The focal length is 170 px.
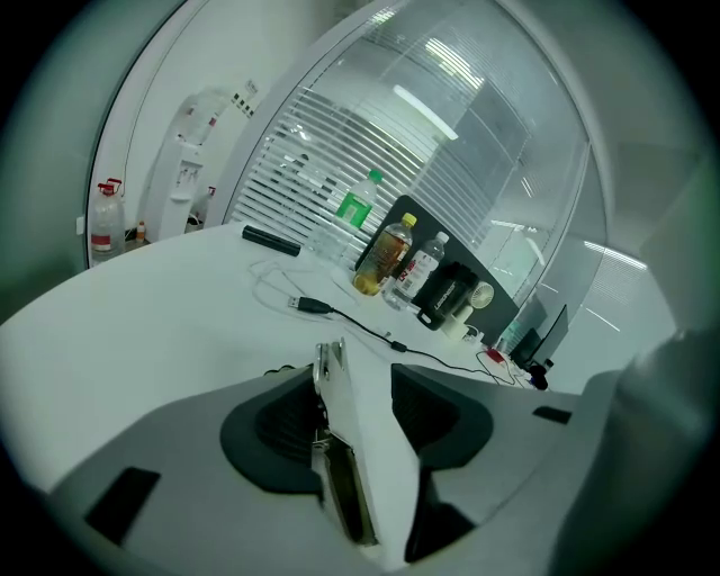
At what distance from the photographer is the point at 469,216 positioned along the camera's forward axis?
19.75 inches

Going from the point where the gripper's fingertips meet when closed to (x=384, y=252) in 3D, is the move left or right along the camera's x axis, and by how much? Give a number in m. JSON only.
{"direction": "right", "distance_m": 0.043}

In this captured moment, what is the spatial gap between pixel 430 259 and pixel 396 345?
23.2 cm

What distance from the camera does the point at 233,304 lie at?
0.477 ft

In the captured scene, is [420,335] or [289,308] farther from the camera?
[420,335]

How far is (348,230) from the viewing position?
33.5 cm

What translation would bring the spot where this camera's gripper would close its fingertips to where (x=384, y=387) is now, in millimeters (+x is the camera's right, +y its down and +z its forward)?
(19, 57, 58)

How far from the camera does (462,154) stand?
41.7 centimetres

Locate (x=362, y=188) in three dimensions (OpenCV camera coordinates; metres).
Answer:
(0.006, -0.194, 0.311)

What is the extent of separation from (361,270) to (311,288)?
0.14 meters

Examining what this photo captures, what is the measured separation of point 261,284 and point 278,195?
0.997 feet

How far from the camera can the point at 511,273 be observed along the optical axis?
2.091 feet

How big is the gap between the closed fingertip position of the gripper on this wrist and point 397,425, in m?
0.08

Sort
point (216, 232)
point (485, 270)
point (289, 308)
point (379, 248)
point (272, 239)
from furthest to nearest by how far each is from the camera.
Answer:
point (485, 270), point (379, 248), point (272, 239), point (216, 232), point (289, 308)

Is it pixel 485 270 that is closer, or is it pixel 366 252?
pixel 366 252

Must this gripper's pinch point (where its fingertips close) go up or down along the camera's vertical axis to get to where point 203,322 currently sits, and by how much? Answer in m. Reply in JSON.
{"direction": "up", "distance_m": 0.024}

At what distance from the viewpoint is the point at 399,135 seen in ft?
1.22

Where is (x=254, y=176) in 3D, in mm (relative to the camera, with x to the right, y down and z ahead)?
(-268, -281, 350)

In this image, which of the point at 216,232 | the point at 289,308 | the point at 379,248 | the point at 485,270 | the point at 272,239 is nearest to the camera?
the point at 289,308

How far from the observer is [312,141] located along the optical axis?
0.34 meters

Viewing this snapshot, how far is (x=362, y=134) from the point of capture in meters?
0.36

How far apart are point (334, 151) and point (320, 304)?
0.40 meters

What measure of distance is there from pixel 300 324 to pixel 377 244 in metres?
0.24

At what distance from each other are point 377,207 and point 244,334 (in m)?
0.43

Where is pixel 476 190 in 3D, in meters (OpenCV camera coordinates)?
(0.398, -0.326, 0.470)

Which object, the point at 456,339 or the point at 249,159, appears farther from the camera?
the point at 456,339

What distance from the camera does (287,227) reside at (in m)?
0.42
